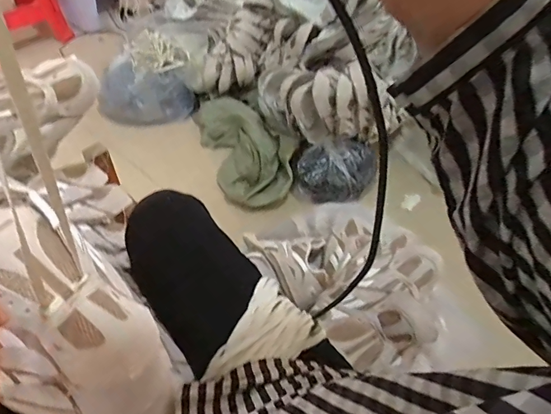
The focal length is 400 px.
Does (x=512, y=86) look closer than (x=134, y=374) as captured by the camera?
Yes

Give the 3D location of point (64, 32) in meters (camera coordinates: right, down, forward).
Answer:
(-0.950, -0.784, 1.730)

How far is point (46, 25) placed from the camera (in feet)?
5.428

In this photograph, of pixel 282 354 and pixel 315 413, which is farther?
pixel 282 354

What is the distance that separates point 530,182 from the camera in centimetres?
19.4

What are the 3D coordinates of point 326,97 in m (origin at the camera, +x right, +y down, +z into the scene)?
(0.132, -0.289, 1.064)

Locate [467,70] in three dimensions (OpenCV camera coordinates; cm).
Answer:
(9.7, -6.9, 20.9)

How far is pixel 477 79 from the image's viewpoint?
0.692ft

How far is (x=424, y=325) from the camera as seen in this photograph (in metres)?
0.641

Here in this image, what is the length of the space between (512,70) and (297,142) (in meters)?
1.008

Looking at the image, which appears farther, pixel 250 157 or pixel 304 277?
pixel 250 157

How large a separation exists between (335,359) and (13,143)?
479mm

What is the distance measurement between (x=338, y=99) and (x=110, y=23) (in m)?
1.250

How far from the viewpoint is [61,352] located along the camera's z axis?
34.8 cm

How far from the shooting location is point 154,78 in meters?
1.297

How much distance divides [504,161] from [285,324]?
0.349 meters

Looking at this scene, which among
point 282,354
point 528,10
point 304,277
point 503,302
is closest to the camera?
point 528,10

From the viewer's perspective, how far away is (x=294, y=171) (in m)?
1.215

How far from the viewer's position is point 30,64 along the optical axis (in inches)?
64.25

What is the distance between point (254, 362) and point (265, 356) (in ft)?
0.049

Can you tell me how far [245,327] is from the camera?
47.3cm

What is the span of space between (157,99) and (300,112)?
0.532 m

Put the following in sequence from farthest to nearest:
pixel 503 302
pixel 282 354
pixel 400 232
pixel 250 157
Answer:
pixel 250 157 > pixel 400 232 > pixel 282 354 > pixel 503 302
